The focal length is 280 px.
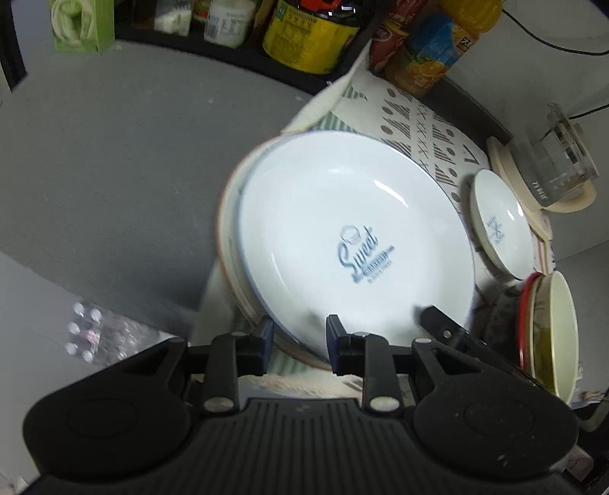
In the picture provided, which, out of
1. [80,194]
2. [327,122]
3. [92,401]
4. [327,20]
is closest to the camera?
[92,401]

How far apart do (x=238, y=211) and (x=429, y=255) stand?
162 mm

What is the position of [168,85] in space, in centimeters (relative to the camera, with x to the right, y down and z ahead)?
(-14.7, -18.7, 24.5)

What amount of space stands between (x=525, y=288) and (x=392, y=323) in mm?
165

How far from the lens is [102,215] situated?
0.19 meters

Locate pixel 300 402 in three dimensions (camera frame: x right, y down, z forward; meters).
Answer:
(0.000, 0.035, 0.061)

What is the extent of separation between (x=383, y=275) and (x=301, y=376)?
10.0cm

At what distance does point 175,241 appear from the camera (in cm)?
20.5

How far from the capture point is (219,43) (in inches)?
10.41

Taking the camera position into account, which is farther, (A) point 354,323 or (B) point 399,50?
(B) point 399,50

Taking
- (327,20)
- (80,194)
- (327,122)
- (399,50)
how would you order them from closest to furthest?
(80,194) < (327,20) < (327,122) < (399,50)

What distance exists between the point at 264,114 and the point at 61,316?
27.1cm

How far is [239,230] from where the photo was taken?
0.17 m

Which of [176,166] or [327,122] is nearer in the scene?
[176,166]

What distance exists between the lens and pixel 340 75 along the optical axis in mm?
276

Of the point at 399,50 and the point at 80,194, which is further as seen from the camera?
the point at 399,50

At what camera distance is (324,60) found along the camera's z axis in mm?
269

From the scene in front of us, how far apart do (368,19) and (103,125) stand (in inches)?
11.32

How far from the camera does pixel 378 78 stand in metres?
0.37

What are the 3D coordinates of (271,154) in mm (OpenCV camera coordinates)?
(-22, -73, 195)

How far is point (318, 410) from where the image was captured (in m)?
0.06

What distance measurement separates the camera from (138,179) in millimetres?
207

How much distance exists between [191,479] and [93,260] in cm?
20.3
